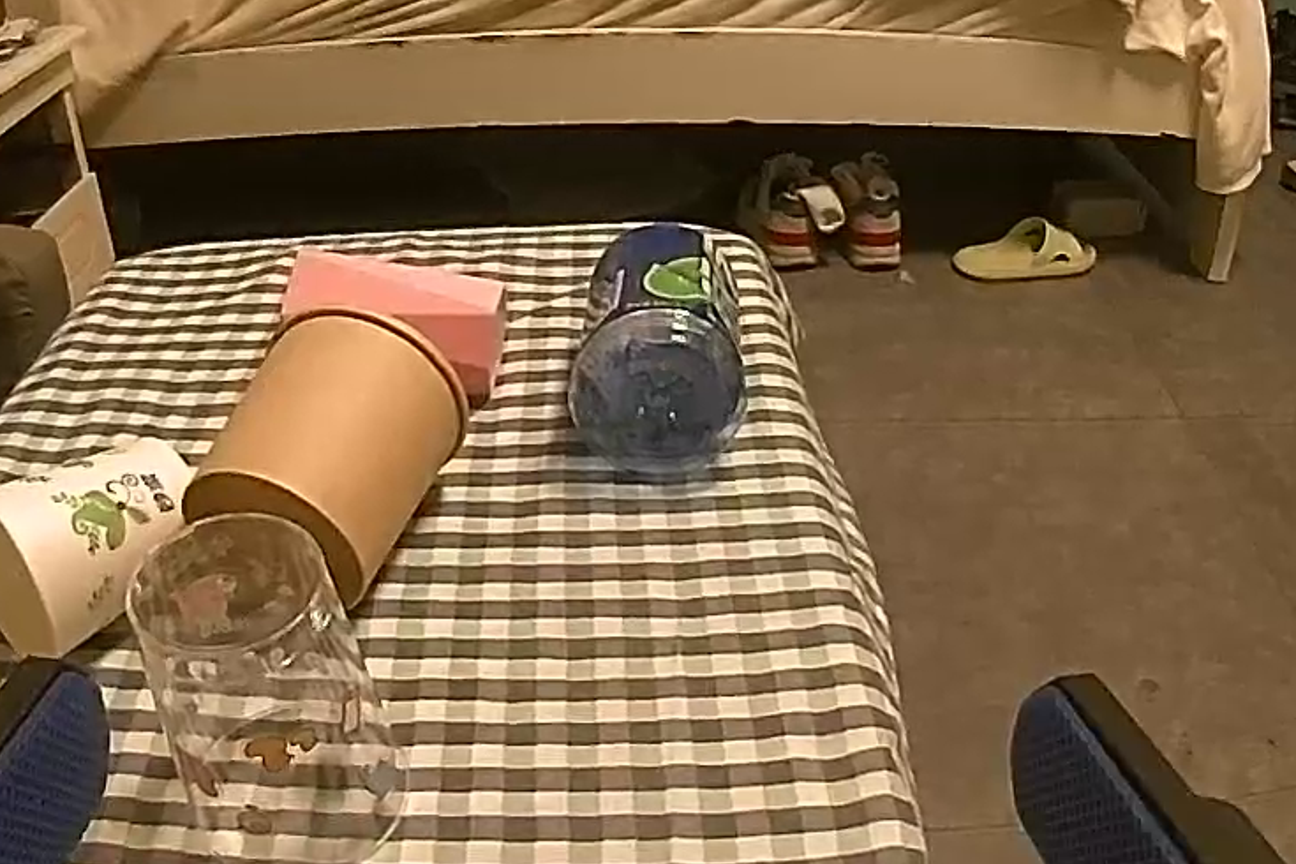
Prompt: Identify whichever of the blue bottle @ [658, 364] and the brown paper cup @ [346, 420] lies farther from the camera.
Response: blue bottle

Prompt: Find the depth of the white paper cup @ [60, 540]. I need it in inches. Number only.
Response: 13.4

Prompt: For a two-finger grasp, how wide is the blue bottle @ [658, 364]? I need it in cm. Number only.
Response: 6.3

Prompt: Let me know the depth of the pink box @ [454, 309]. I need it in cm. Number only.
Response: 48.0

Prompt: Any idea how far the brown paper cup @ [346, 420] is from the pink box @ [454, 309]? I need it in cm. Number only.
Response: 11.7

